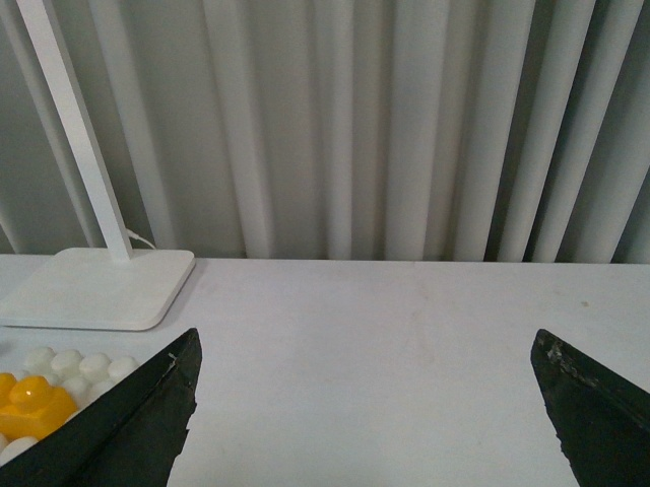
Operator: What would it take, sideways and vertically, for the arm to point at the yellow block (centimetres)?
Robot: 24.1 cm left and 20.2 cm down.
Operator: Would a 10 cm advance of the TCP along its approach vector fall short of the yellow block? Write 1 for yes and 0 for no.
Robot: 1
